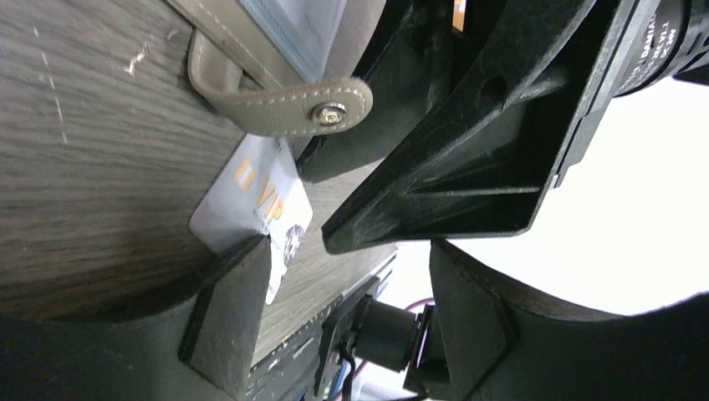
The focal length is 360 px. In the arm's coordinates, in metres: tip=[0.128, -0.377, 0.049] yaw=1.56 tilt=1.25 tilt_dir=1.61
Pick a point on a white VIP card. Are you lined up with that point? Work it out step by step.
White VIP card: pixel (254, 202)
Spot straight below the gripper: (271, 225)
Error right in the image ≈ -0.006 m
Error up in the image ≈ 0.020 m
Image right, in the arm's axes = (cos(yaw), sin(yaw)) = (cos(1.56), sin(1.56)) = (0.011, 1.000)
Image up, in the arm's axes = (-sin(yaw), cos(yaw)) = (-1.000, 0.011)
Move = error right × image right + error up × image up = -0.006 × (0.011, 1.000) + 0.020 × (-1.000, 0.011) = (-0.020, -0.006) m
Target = tip + move = (0.128, -0.377) + (-0.020, -0.006) = (0.108, -0.383) m
Distance to move = √((-0.020)² + (-0.006)²) = 0.021 m
Lined up (within 0.02 m)? 0.021 ≥ 0.02, so no
